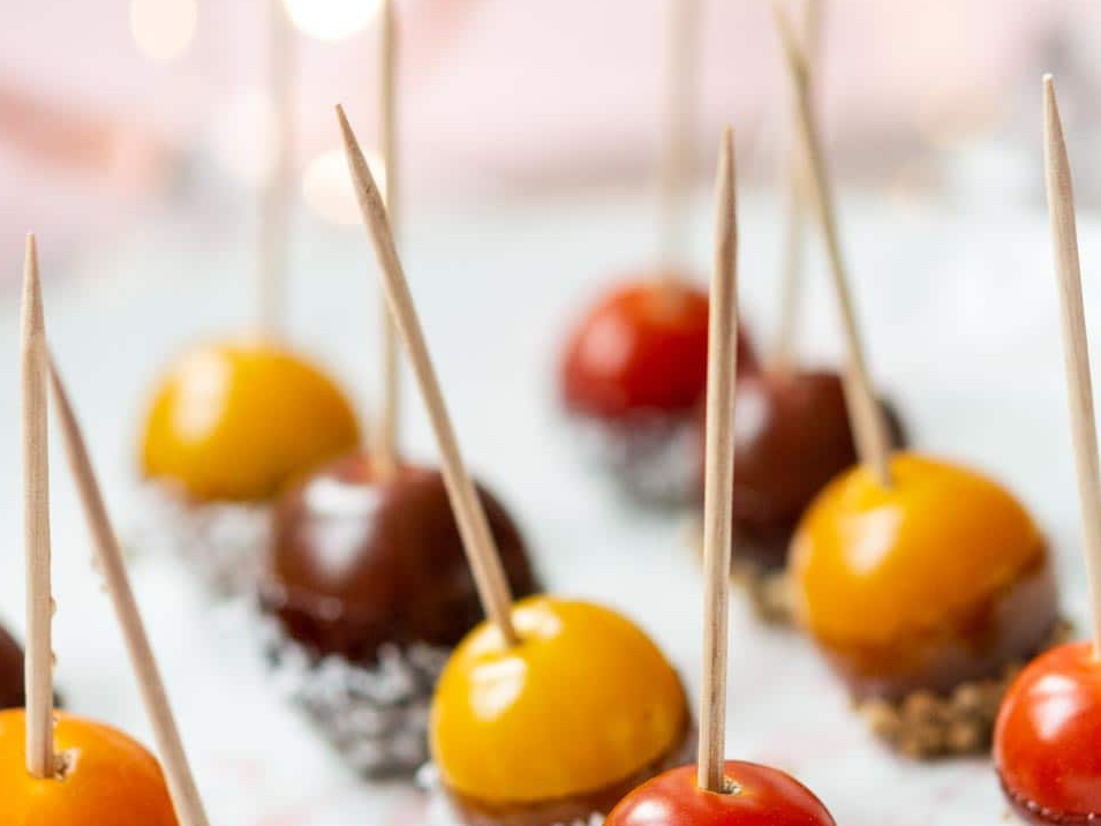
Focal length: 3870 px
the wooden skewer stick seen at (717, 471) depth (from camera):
37.5 cm.
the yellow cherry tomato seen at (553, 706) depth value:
40.8 cm.
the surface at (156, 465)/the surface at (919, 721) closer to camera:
The surface at (919, 721).
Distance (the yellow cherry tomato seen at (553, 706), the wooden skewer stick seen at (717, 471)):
4.5 cm.
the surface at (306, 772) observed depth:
46.1 cm.
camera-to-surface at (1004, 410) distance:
52.2 cm.
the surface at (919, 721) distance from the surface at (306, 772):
7.5 cm.
